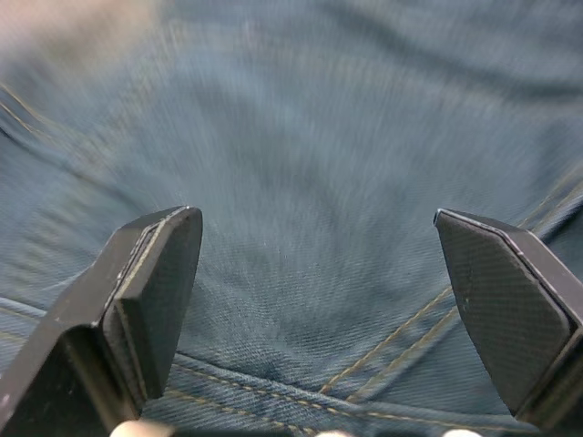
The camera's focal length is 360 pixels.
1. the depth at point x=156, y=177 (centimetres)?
14.1 centimetres
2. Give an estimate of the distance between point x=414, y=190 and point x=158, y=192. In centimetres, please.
9.7 centimetres
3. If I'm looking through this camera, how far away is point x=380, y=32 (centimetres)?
18.0 centimetres
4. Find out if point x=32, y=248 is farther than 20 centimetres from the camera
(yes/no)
No
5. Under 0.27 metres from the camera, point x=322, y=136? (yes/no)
Yes
